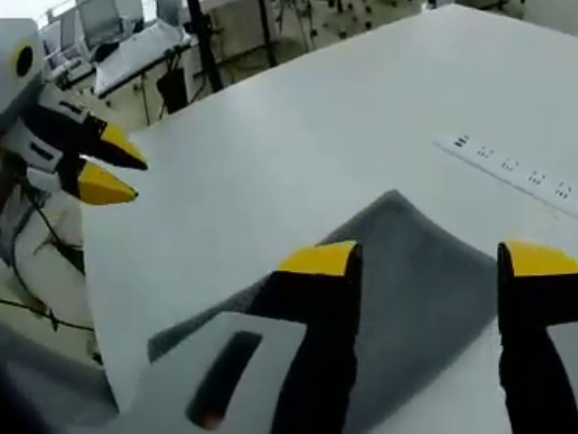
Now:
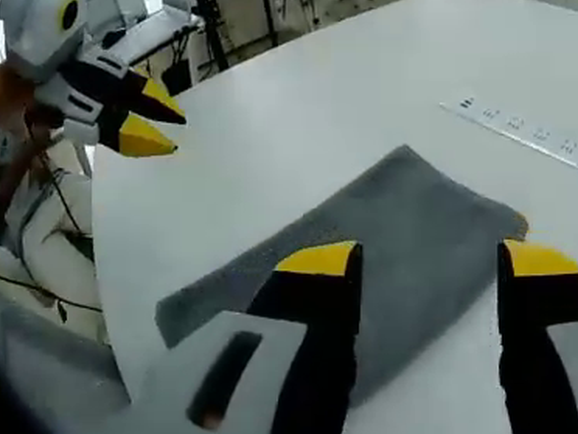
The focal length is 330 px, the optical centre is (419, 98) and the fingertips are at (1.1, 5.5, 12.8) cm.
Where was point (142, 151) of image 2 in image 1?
[103, 199]
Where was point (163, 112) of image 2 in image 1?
[124, 158]
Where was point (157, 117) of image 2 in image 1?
[119, 162]
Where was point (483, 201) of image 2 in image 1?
[474, 253]
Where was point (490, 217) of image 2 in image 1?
[481, 269]
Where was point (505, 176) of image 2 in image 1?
[497, 224]
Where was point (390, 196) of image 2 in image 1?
[381, 243]
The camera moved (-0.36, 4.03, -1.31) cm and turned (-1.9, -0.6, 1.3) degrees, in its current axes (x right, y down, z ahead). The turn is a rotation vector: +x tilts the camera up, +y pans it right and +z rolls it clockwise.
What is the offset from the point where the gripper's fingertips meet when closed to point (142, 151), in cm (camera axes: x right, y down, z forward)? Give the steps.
Match in image 1: (103, 199)
Lens distortion: too large to triangulate
Depth by eye ≈ 18.0 cm
Right of the camera ≈ -21.0 cm
Down from the camera ≈ 4.0 cm
Offset = (right, down, depth) - fingertips = (-21.0, 4.0, 18.0) - (1.1, 5.5, 12.8) = (-22.1, -1.5, 5.2) cm
Between the fingers? no
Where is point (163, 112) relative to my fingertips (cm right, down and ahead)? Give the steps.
Match in image 1: (124, 158)
Lens distortion: too large to triangulate
Depth by eye ≈ 21.7 cm
Right of the camera ≈ -21.7 cm
Down from the camera ≈ 1.2 cm
Offset = (right, down, depth) - fingertips = (-21.7, 1.2, 21.7) - (1.1, 5.5, 12.8) = (-22.8, -4.3, 8.9) cm
Between the fingers? no
